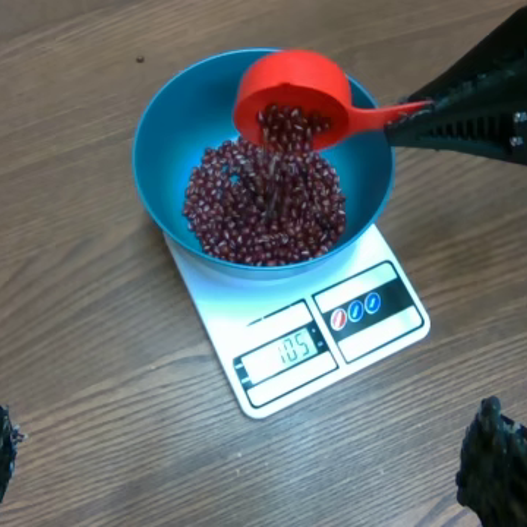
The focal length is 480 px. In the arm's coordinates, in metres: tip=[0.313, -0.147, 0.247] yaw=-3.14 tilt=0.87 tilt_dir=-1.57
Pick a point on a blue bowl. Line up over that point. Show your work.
Blue bowl: pixel (164, 174)
Going straight down, the gripper lands at: (240, 463)
Gap right in the image ≈ -0.057 m
Gap up in the image ≈ 0.187 m
Image right, in the arm's axes = (cos(yaw), sin(yaw)) = (cos(-3.14), sin(-3.14)) = (-1.000, -0.002)
Image up, in the arm's axes = (-sin(yaw), cos(yaw)) = (0.002, -1.000)
Move = gap right * image right + gap up * image up = -0.057 * (-1.000, -0.002) + 0.187 * (0.002, -1.000) = (0.057, -0.187) m
Goal = tip + move = (0.313, -0.147) + (0.057, -0.187) = (0.370, -0.334) m
Distance to move = sqrt(0.057^2 + (-0.187)^2) = 0.195 m
Lined up before the move (within 0.02 m)? 0.195 >= 0.02, so no
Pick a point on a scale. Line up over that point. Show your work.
Scale: pixel (331, 325)
Going straight down, the gripper lands at: (240, 463)
Gap right in the image ≈ 0.064 m
Gap up in the image ≈ 0.093 m
Image right, in the arm's axes = (cos(yaw), sin(yaw)) = (cos(-3.14), sin(-3.14)) = (-1.000, -0.002)
Image up, in the arm's axes = (-sin(yaw), cos(yaw)) = (0.002, -1.000)
Move = gap right * image right + gap up * image up = 0.064 * (-1.000, -0.002) + 0.093 * (0.002, -1.000) = (-0.064, -0.093) m
Goal = tip + move = (0.313, -0.147) + (-0.064, -0.093) = (0.249, -0.240) m
Distance to move = sqrt((-0.064)^2 + (-0.093)^2) = 0.113 m
Lined up before the move (within 0.02 m)? 0.113 >= 0.02, so no
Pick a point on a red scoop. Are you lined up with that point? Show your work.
Red scoop: pixel (290, 100)
Going straight down, the gripper lands at: (240, 463)
Gap right in the image ≈ 0.023 m
Gap up in the image ≈ 0.166 m
Image right, in the arm's axes = (cos(yaw), sin(yaw)) = (cos(-3.14), sin(-3.14)) = (-1.000, -0.002)
Image up, in the arm's axes = (-sin(yaw), cos(yaw)) = (0.002, -1.000)
Move = gap right * image right + gap up * image up = 0.023 * (-1.000, -0.002) + 0.166 * (0.002, -1.000) = (-0.023, -0.166) m
Goal = tip + move = (0.313, -0.147) + (-0.023, -0.166) = (0.290, -0.313) m
Distance to move = sqrt((-0.023)^2 + (-0.166)^2) = 0.168 m
Lined up (within 0.02 m)? 0.168 >= 0.02, so no
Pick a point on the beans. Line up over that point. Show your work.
Beans: pixel (258, 220)
Going straight down, the gripper lands at: (240, 463)
Gap right in the image ≈ 0.010 m
Gap up in the image ≈ 0.161 m
Image right, in the arm's axes = (cos(yaw), sin(yaw)) = (cos(-3.14), sin(-3.14)) = (-1.000, -0.002)
Image up, in the arm's axes = (-sin(yaw), cos(yaw)) = (0.002, -1.000)
Move = gap right * image right + gap up * image up = 0.010 * (-1.000, -0.002) + 0.161 * (0.002, -1.000) = (-0.010, -0.161) m
Goal = tip + move = (0.313, -0.147) + (-0.010, -0.161) = (0.303, -0.308) m
Distance to move = sqrt((-0.010)^2 + (-0.161)^2) = 0.161 m
Lined up before the move (within 0.02 m)? 0.161 >= 0.02, so no
